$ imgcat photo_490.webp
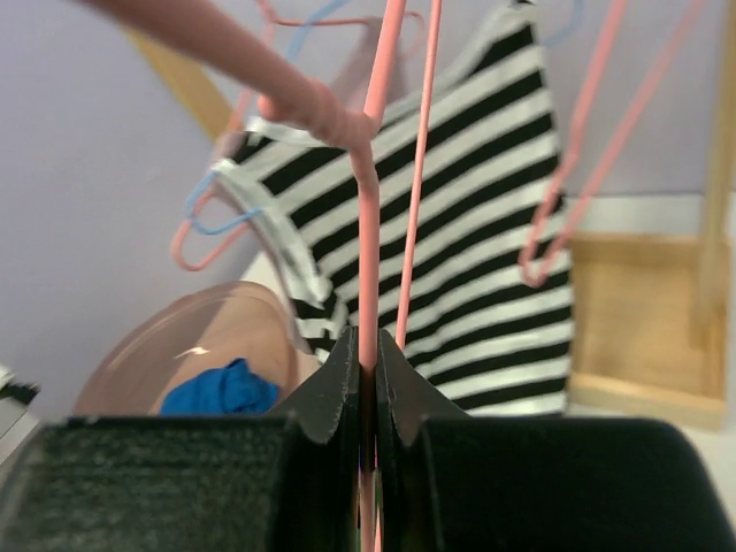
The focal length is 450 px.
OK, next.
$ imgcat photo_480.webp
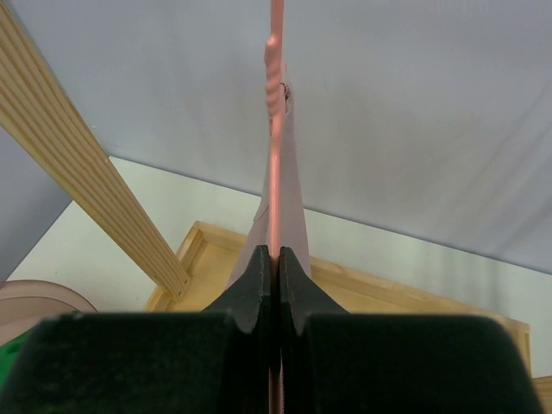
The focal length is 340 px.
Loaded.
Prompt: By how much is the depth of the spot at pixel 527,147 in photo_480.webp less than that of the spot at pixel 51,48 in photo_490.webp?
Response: 0.28 m

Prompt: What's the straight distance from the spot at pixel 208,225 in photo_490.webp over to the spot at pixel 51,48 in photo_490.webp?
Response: 0.40 m

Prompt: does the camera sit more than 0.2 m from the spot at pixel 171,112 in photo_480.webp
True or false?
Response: True

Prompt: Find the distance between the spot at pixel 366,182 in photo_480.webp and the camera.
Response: 0.58 m

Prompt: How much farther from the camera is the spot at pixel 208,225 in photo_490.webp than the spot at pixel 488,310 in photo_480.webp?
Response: 0.41 m

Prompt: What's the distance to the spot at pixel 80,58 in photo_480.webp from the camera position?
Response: 0.56 m

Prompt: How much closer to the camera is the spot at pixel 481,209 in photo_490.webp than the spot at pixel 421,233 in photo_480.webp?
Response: 0.19 m

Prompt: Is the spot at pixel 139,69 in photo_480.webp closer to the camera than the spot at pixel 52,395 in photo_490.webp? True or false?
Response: True

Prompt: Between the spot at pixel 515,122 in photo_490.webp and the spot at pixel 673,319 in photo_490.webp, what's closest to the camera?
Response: The spot at pixel 515,122 in photo_490.webp

